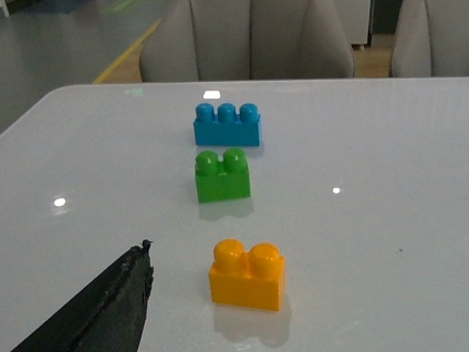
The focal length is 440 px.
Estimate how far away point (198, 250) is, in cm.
46.8
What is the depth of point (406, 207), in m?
0.525
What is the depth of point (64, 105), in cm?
80.3
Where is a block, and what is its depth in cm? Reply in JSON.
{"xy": [246, 278], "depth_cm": 38.3}
